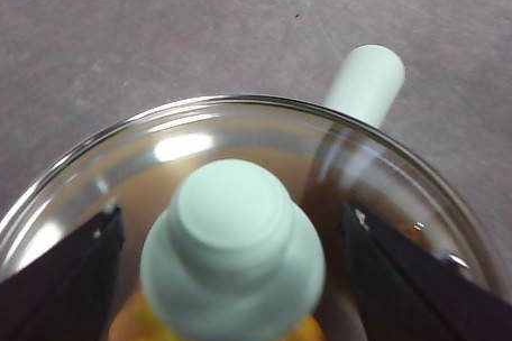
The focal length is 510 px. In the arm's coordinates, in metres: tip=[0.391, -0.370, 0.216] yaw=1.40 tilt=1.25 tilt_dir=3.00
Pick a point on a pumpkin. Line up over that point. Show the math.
Pumpkin: pixel (140, 340)
Where the gripper would land: (237, 219)
Error right in the image ≈ -0.034 m
Error up in the image ≈ -0.001 m
Image right, in the arm's axes = (cos(yaw), sin(yaw)) = (cos(1.40), sin(1.40)) = (0.170, 0.985)
Image up, in the arm's axes = (-sin(yaw), cos(yaw)) = (-0.985, 0.170)
Move = error right × image right + error up × image up = -0.034 × (0.170, 0.985) + (-0.001) × (-0.985, 0.170) = (-0.005, -0.034) m
Target = tip + move = (0.391, -0.370) + (-0.005, -0.034) = (0.386, -0.404) m
Distance to move = √((-0.005)² + (-0.034)²) = 0.034 m
Lined up already (within 0.02 m)? 0.034 ≥ 0.02, so no
